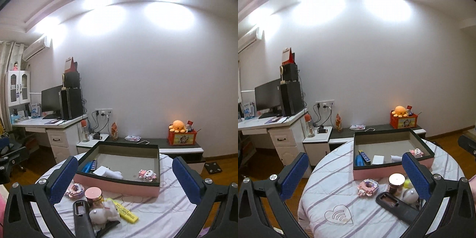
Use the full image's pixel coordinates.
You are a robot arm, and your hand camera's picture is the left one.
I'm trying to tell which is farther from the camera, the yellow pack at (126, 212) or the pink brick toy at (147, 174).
That would be the pink brick toy.
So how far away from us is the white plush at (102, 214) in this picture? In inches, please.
6.9 in from the camera.
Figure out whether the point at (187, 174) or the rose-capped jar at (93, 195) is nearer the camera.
the point at (187, 174)
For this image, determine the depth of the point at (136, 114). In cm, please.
Roughly 141.1 cm from the viewpoint.
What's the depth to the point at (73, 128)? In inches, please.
Close to 48.9 in.
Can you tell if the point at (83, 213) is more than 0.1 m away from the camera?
yes
